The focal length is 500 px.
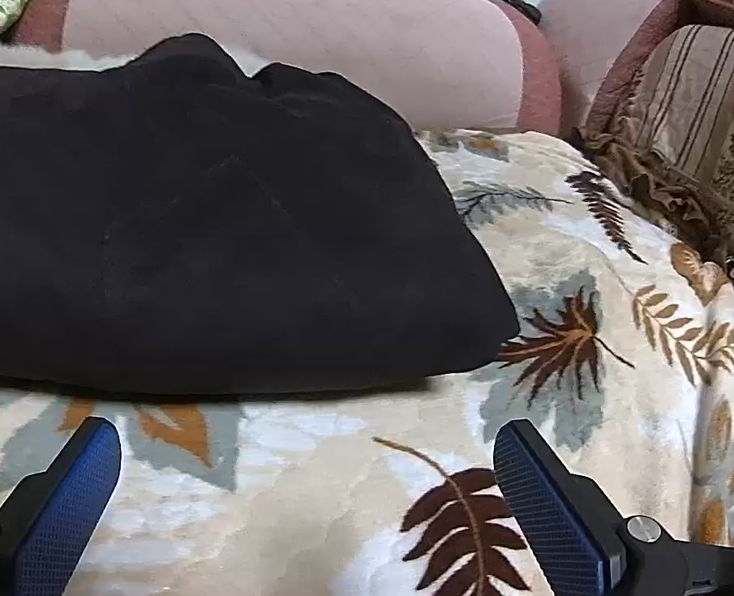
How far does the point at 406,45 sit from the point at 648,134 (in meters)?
0.36

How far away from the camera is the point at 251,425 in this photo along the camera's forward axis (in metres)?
0.21

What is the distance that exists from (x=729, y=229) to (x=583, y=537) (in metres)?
0.59

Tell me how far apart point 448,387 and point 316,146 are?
0.454ft

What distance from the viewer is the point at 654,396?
269 mm

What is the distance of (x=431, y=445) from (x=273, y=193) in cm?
13.2

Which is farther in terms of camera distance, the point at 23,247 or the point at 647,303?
the point at 647,303

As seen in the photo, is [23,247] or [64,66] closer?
[23,247]

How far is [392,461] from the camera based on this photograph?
0.21 metres

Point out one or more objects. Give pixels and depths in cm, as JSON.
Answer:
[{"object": "pink quilted bolster", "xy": [284, 28], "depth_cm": 52.7}]

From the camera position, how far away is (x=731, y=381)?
27.7cm

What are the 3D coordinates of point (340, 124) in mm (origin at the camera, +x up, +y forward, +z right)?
(92, 254, -13)

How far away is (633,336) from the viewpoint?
0.32 m

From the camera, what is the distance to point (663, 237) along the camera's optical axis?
51.4 centimetres

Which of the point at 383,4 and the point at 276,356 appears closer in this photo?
the point at 276,356

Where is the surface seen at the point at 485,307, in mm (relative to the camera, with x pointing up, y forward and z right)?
(-5, 222, 54)

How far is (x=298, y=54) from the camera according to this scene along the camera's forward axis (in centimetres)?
53.9

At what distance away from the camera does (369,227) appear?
0.21m
